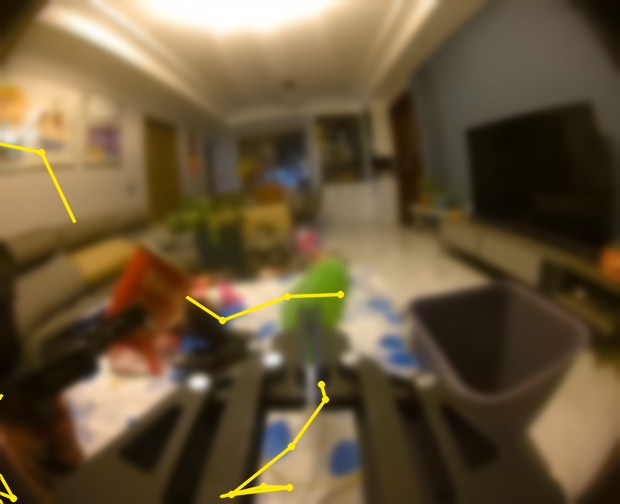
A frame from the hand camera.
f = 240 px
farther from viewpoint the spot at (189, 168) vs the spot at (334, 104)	The spot at (334, 104).
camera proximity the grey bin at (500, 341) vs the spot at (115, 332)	The spot at (115, 332).
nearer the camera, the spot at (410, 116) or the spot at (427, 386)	The spot at (427, 386).
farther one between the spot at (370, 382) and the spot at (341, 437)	The spot at (341, 437).
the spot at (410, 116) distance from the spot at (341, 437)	413.6 cm.
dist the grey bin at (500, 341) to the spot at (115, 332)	52.3 cm.
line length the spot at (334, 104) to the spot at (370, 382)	552.2 cm.
